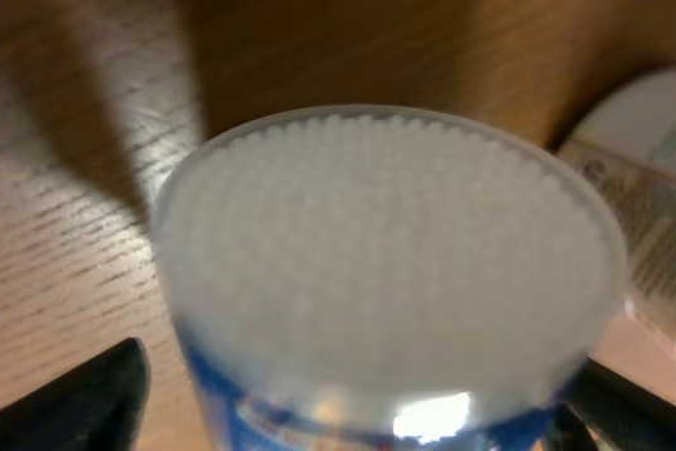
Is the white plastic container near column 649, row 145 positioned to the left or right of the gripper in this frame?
Right.
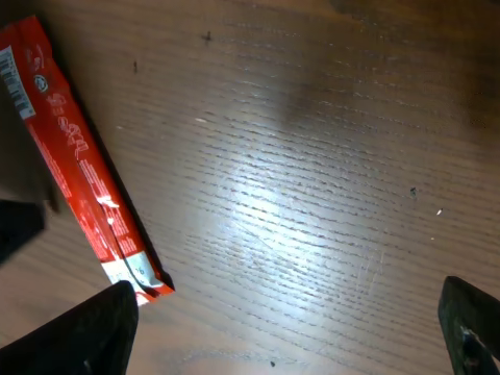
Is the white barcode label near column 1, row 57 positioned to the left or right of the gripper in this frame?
Left.
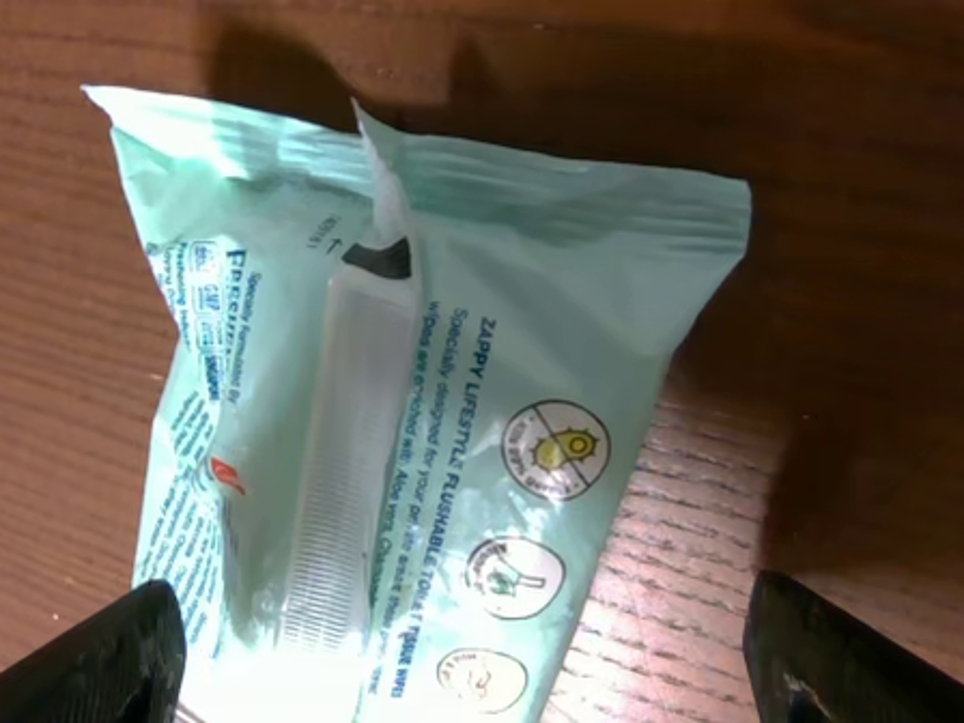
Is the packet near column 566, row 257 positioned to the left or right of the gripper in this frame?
Right.
